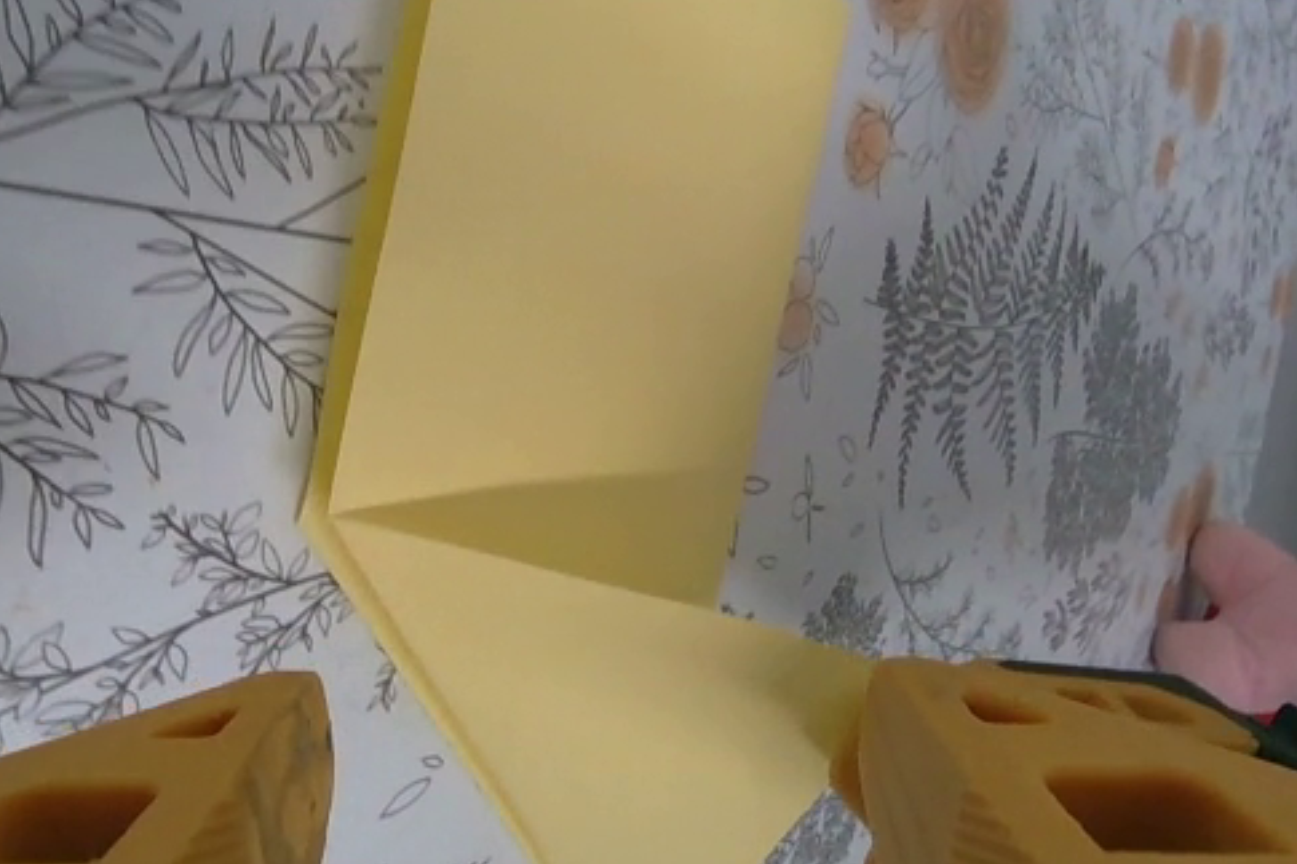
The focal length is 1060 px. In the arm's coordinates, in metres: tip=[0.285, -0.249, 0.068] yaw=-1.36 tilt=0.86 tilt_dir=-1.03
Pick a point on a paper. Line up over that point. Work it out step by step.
Paper: pixel (586, 271)
Where the gripper would land: (250, 544)
Error right in the picture ≈ 0.056 m
Error up in the picture ≈ 0.029 m
Picture right, in the arm's axes = (cos(yaw), sin(yaw)) = (cos(-1.36), sin(-1.36)) = (0.209, -0.978)
Picture up, in the arm's axes = (-sin(yaw), cos(yaw)) = (0.978, 0.209)
Move = error right × picture right + error up × picture up = 0.056 × (0.209, -0.978) + 0.029 × (0.978, 0.209) = (0.040, -0.049) m
Target = tip + move = (0.285, -0.249) + (0.040, -0.049) = (0.325, -0.298) m
Length of the move = √(0.040² + (-0.049)²) = 0.063 m
Already lined up (within 0.02 m)? 0.063 ≥ 0.02, so no
